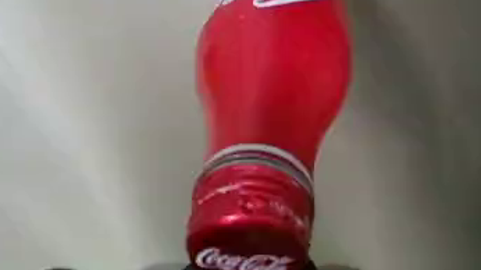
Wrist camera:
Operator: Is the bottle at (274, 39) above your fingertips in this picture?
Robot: Yes.
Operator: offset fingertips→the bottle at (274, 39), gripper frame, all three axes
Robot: 3 millimeters to the right, 58 millimeters up and 5 millimeters forward from the fingertips.
